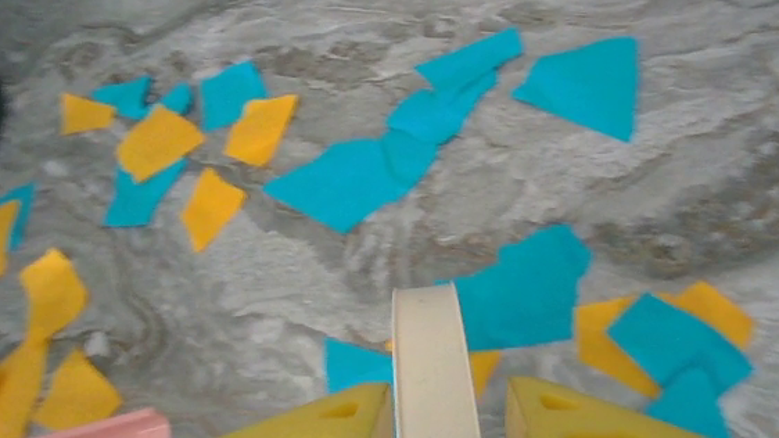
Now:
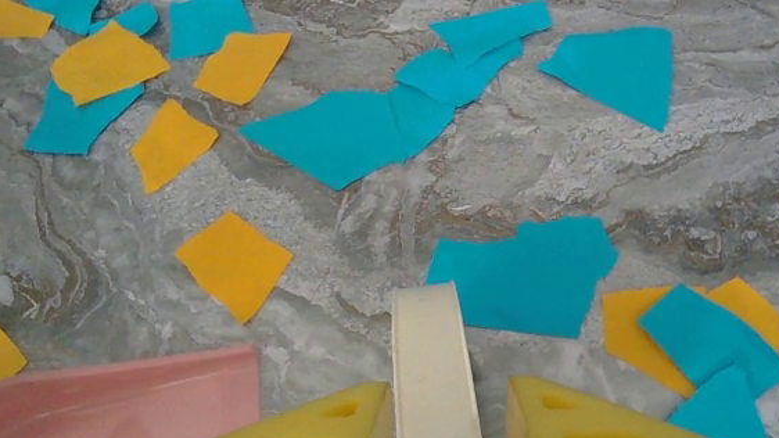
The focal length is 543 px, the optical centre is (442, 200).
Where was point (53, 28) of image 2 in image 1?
[114, 117]
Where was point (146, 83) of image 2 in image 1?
[187, 156]
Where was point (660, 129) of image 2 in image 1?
[627, 140]
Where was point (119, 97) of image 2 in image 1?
[168, 171]
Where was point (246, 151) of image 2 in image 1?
[268, 207]
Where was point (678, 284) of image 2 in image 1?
[644, 293]
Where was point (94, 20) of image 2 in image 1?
[145, 104]
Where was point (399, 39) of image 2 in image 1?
[389, 85]
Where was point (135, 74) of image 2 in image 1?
[178, 149]
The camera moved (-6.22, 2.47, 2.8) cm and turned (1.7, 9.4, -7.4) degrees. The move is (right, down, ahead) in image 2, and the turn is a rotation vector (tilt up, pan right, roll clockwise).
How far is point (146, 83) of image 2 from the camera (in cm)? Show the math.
In image 1: (187, 156)
Lens distortion: small
Without the rotation = (187, 156) rotated by (-1.7, -9.4, 7.4) degrees = (77, 127)
Shift in x = 77 - 146 = -69 px
Pixels from centre = 77 - 442 = -365 px
Depth = (focal length * move right - pixels from centre * move ahead) / shift = (543 * (-6.22) - (-365) * 2.8) / (-69) = (-3377.46 - (-1022)) / (-69) = -2355.46 / (-69) = 34.1 cm
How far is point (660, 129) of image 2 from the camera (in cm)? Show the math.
In image 1: (627, 140)
Lens distortion: small
Without the rotation = (627, 140) rotated by (-1.7, -9.4, 7.4) degrees = (537, 176)
Shift in x = 537 - 660 = -123 px
Pixels from centre = 537 - 442 = 95 px
Depth = (focal length * move right - pixels from centre * move ahead) / shift = (543 * (-6.22) - 95 * 2.8) / (-123) = (-3377.46 - 266) / (-123) = -3643.46 / (-123) = 29.6 cm
